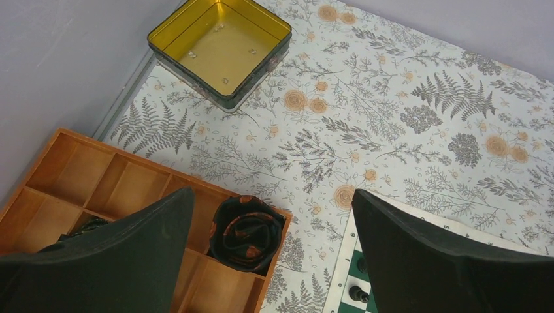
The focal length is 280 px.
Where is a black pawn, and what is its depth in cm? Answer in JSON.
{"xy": [358, 295], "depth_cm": 38.7}
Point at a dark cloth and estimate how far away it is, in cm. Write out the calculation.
Pixel: (247, 224)
Endpoints: (212, 222), (279, 244)
Span in the image = √((279 − 212)² + (244 − 222)²) = 71 px
True span ≈ 8.7 cm
Depth = focal length × true span / span in the image = 280 × 8.7 / 71 = 34.3 cm
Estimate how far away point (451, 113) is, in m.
0.494
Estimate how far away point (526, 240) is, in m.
0.436
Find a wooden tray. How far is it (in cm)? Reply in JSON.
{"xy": [72, 184], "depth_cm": 40.4}
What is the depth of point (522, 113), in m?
0.506
